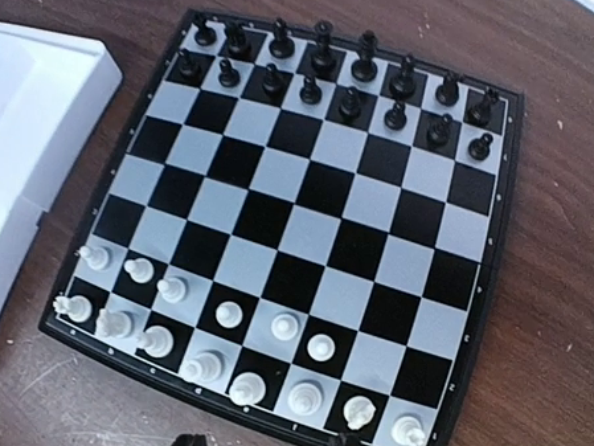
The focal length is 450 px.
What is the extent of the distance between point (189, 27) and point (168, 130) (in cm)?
9.7

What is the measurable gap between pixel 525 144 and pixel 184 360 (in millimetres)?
288

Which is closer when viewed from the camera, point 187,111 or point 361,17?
point 187,111

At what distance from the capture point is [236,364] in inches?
10.27

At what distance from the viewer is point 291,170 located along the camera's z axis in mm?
295

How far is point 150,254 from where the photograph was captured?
11.12 inches

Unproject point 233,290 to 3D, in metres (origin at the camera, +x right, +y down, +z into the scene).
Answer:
(-0.039, 0.042, 0.274)

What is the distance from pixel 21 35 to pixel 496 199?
0.40m

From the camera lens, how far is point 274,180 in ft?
0.96

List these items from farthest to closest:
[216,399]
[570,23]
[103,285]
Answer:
[570,23] > [103,285] > [216,399]

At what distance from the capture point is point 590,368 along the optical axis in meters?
0.27

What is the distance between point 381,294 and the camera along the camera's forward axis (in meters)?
0.27

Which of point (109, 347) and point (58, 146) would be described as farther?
point (58, 146)

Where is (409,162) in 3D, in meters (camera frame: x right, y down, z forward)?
(0.076, -0.040, 0.294)

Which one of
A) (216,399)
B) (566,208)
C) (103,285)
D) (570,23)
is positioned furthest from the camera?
(570,23)

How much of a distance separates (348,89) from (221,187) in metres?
0.11

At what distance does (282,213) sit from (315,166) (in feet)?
0.13

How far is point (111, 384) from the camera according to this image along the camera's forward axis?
10.80 inches

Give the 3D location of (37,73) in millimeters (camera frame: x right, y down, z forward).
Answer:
(-234, -137, 346)

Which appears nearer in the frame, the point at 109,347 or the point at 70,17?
the point at 109,347

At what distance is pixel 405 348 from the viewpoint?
26.0 cm

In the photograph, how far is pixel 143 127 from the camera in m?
0.31

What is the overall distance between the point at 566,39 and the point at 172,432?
1.500 feet
